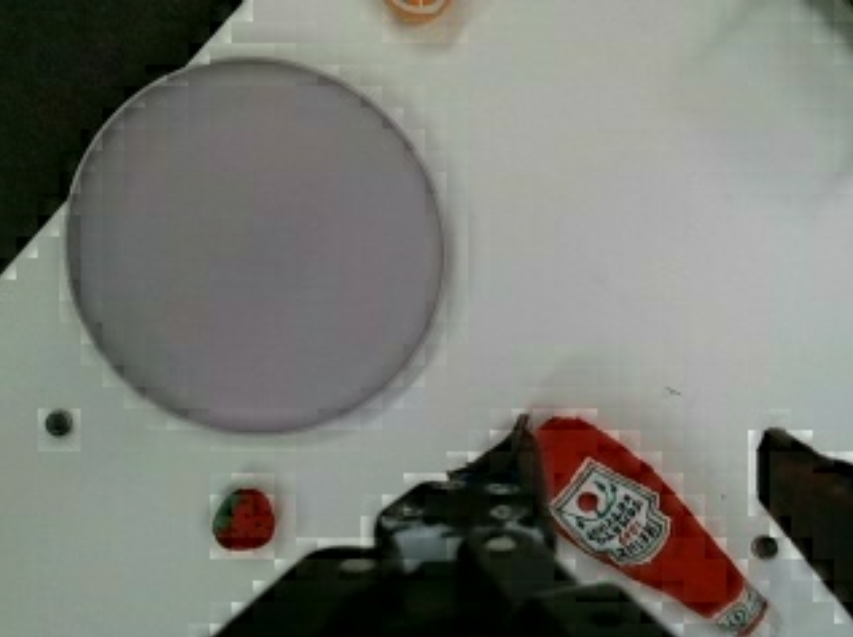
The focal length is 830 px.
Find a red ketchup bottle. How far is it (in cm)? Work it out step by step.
Position in the image: (620, 514)
Edges: (625, 572), (678, 501)
Size in the image = sqrt((678 - 625)**2 + (572 - 501)**2) = 89 px
True size ~ 5.6 cm
Distance from the camera = focal length * true size / size in the image = 830 * 5.6 / 89 = 52.2 cm
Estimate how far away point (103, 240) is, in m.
0.503
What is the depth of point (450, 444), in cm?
54.7
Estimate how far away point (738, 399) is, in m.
0.549
